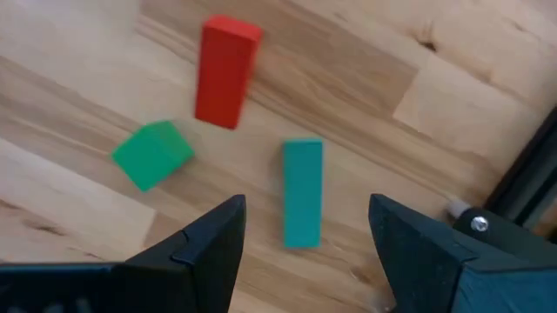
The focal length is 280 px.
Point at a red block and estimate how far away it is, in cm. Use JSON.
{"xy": [224, 71], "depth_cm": 16.5}
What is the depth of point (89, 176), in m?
0.200
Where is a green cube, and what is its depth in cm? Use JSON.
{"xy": [153, 154], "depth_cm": 16.4}
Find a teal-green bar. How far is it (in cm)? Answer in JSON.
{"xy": [303, 204], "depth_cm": 18.8}
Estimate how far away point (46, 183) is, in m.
0.202
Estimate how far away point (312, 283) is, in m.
0.218
